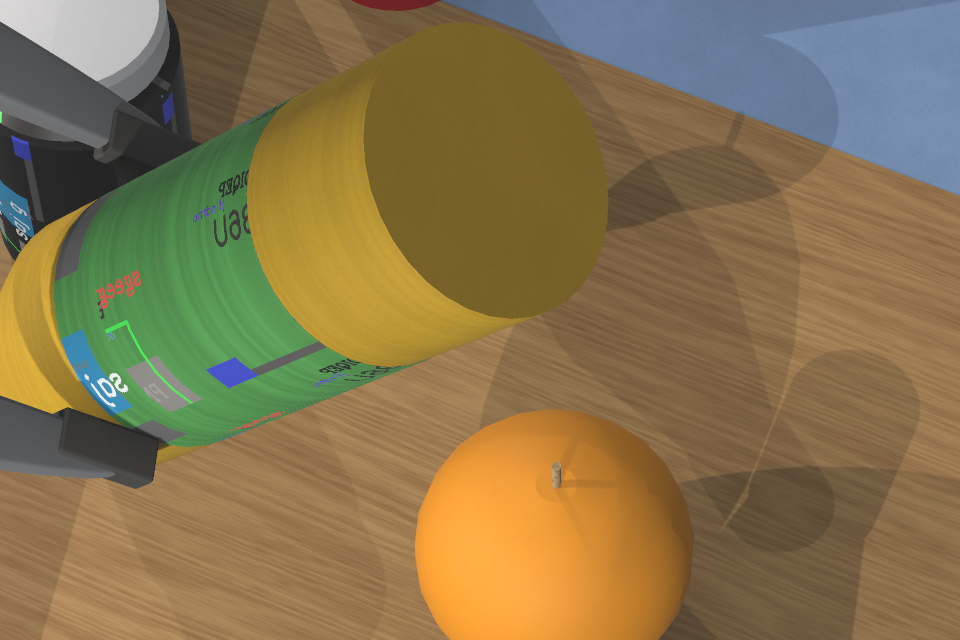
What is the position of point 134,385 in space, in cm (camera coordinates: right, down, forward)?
(-7.3, 1.4, 71.8)

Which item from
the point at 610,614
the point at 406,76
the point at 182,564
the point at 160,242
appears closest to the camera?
the point at 406,76

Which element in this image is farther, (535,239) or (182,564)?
(182,564)

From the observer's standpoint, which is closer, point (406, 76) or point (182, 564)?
point (406, 76)

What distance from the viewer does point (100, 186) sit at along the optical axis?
3.265ft

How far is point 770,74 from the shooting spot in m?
1.095

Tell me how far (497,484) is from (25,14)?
194 millimetres

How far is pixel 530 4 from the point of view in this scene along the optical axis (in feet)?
3.644

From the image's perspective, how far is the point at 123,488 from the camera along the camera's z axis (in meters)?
1.014

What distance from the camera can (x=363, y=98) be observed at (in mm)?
649

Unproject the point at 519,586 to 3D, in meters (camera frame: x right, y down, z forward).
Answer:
(0.011, 0.073, 0.925)

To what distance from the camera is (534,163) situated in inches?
26.32

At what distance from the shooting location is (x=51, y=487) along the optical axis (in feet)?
3.327

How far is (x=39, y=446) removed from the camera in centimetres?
71.6

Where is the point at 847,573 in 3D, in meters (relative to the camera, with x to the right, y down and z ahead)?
(0.108, 0.074, 0.998)

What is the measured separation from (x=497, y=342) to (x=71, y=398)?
320mm

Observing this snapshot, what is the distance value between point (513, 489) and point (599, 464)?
0.025 metres

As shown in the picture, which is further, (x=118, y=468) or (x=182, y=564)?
(x=182, y=564)

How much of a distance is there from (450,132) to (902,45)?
1.540 feet

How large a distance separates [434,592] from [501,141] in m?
0.302

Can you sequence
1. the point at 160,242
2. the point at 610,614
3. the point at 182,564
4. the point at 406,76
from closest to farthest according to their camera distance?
the point at 406,76 < the point at 160,242 < the point at 610,614 < the point at 182,564

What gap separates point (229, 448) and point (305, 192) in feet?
1.219

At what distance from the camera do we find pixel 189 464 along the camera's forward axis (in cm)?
101.8
